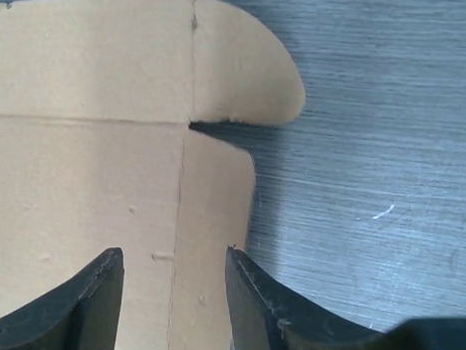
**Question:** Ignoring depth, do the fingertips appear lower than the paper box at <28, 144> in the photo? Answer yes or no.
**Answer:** Yes.

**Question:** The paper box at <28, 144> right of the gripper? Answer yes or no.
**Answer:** No.

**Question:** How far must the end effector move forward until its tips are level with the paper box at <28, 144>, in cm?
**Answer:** Looks like 9.6 centimeters.

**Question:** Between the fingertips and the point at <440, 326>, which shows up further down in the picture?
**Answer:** In the picture, the point at <440, 326> appears further down.

